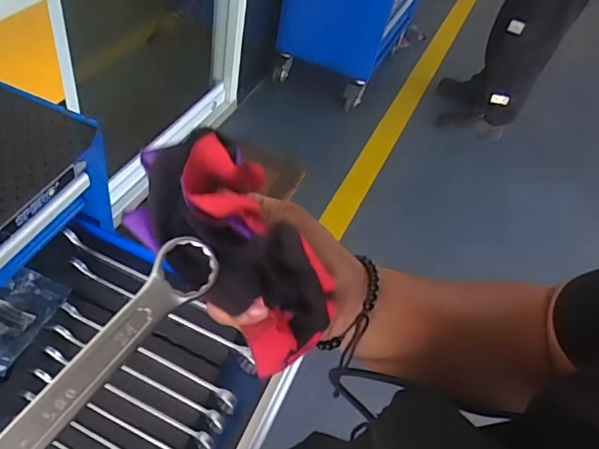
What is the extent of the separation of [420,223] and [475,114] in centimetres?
57.9

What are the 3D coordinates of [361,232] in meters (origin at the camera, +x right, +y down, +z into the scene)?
(0.280, 0.043, 2.412)

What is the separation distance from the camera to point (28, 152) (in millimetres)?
558

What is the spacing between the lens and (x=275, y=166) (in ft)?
6.977

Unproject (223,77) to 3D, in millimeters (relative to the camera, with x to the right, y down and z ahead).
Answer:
(-326, -620, 2143)

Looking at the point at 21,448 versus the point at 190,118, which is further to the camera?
the point at 190,118

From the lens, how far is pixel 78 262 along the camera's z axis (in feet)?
2.086

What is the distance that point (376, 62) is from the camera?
2616mm

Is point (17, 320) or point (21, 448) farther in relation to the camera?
point (17, 320)

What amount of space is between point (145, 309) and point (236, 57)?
203.6cm

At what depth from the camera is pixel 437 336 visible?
387 mm

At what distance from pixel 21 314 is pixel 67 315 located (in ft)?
0.192

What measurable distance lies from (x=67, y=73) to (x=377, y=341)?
3.727 ft

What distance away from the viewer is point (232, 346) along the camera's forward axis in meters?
0.594

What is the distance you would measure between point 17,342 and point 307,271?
1.444 feet

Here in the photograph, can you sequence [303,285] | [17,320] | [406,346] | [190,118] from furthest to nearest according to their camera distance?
[190,118] → [17,320] → [406,346] → [303,285]

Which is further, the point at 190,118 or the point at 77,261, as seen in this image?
the point at 190,118

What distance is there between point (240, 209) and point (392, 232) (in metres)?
2.278

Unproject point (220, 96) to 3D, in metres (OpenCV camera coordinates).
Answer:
(-0.332, -0.530, 2.098)

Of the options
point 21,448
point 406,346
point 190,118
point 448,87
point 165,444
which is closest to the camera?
point 21,448

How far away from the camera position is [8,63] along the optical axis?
1.092 metres

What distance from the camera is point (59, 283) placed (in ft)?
2.045

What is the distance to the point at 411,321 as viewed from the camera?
374 mm
